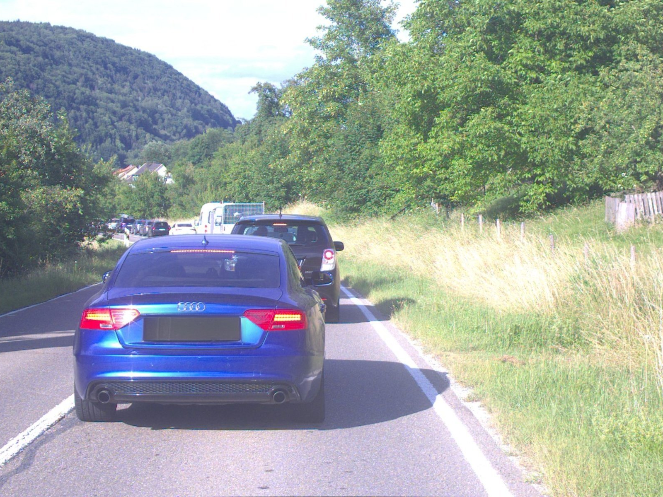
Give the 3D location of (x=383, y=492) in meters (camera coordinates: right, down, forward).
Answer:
(0.30, 1.37, 8.04)

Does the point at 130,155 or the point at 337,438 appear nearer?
the point at 337,438

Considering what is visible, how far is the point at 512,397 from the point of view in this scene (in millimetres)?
12141

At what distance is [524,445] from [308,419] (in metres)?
1.58

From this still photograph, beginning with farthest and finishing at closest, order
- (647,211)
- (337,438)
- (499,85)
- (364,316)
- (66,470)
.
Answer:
(499,85) → (647,211) → (364,316) → (337,438) → (66,470)

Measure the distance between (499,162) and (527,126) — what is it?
4.65 feet

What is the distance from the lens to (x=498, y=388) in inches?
504

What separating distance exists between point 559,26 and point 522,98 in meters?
2.52

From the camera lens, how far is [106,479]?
27.0ft

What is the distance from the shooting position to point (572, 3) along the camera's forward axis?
147 feet

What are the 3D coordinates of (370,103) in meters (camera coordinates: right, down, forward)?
(1.98, -7.41, 72.89)

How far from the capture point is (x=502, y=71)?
43.8 m

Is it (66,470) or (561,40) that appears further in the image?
(561,40)

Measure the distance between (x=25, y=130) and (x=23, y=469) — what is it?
37.0 meters

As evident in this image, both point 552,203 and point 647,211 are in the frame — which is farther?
point 552,203

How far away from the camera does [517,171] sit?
149 ft

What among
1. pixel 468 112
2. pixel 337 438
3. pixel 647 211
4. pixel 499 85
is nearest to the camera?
pixel 337 438

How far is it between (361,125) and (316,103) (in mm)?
7786

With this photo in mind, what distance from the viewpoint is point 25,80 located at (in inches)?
1816

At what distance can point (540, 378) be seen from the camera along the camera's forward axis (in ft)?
41.0

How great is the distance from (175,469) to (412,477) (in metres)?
1.43

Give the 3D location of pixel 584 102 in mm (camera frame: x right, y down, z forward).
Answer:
(7815, -4468, 43912)

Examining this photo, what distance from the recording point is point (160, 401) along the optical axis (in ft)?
31.2
